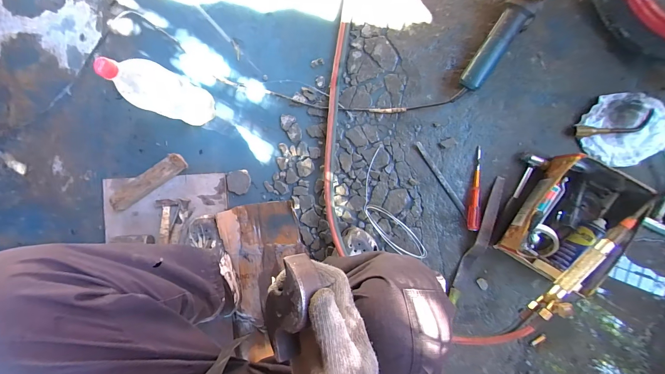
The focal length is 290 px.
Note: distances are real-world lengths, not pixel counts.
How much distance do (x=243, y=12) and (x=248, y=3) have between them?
75 millimetres

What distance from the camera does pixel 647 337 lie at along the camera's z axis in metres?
0.701

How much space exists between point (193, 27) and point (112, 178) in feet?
1.551

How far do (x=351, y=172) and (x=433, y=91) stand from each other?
0.280m

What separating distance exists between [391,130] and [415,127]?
5.8 cm

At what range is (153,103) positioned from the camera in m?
0.580

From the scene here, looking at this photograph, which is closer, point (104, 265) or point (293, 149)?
point (104, 265)

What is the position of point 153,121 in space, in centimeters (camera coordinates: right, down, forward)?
(-49.7, -18.2, 79.0)

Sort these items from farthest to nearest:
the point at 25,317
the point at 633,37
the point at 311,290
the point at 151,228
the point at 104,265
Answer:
the point at 151,228 → the point at 633,37 → the point at 104,265 → the point at 25,317 → the point at 311,290

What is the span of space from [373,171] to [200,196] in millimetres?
461

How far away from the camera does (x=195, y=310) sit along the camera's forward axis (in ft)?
1.899

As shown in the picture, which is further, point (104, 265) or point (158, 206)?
point (158, 206)

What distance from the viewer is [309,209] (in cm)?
74.2

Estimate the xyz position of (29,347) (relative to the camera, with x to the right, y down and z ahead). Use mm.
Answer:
(-307, 163, 289)

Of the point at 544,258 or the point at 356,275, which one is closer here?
the point at 356,275

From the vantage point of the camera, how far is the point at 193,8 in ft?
2.531

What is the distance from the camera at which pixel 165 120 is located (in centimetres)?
78.3

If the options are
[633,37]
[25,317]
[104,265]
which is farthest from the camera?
[633,37]

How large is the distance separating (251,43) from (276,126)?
0.233 meters

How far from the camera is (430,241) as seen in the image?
716 millimetres

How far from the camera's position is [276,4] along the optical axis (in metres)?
0.796

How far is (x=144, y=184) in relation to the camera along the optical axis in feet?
2.415

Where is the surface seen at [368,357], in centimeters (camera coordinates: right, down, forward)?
(3.2, 15.1, 25.2)
